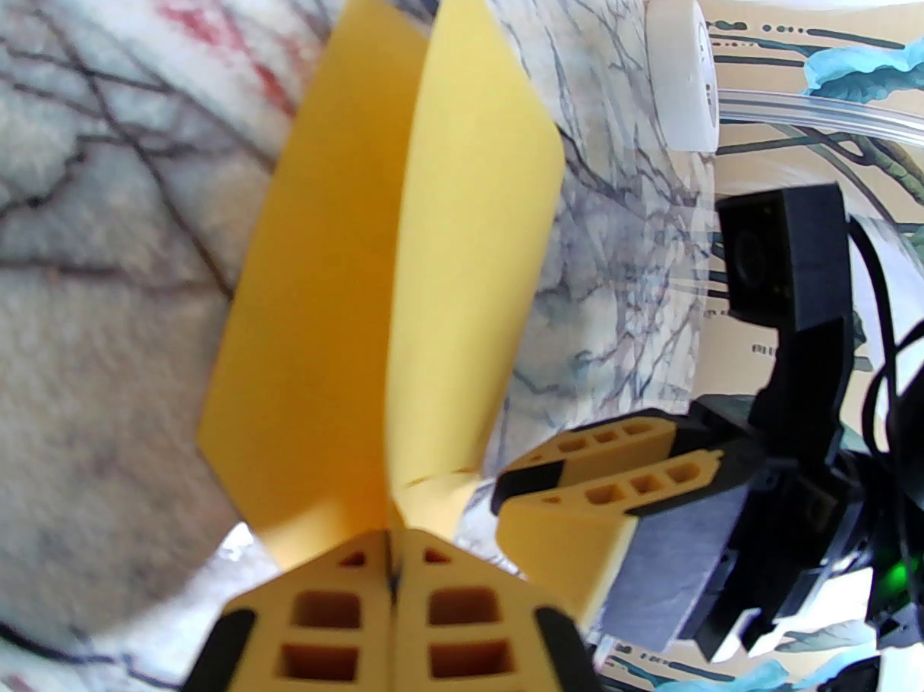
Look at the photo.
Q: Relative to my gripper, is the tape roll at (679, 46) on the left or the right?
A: right
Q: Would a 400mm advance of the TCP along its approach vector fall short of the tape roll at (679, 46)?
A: No
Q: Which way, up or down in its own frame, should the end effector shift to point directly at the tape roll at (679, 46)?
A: Up
